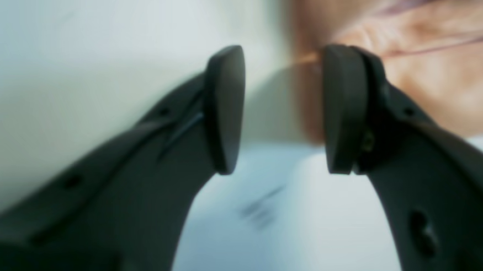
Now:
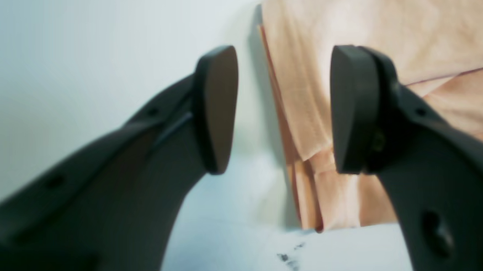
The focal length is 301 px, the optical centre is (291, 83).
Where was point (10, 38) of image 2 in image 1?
out of view
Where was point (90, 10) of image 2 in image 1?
out of view
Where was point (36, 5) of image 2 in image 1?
out of view
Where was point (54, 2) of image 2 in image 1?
out of view
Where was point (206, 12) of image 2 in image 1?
out of view
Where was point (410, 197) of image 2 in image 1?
on the gripper
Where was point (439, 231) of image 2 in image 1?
on the gripper
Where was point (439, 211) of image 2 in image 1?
on the gripper
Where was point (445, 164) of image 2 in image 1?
on the gripper
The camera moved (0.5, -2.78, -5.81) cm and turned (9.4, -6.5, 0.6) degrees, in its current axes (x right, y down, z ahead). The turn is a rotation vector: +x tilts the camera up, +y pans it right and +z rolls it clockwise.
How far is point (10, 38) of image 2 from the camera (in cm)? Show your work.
Same point in image 1: out of view, so can't triangulate
Depth ≈ 23.6 cm
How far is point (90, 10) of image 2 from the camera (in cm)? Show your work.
Same point in image 1: out of view, so can't triangulate
Depth ≈ 22.5 cm
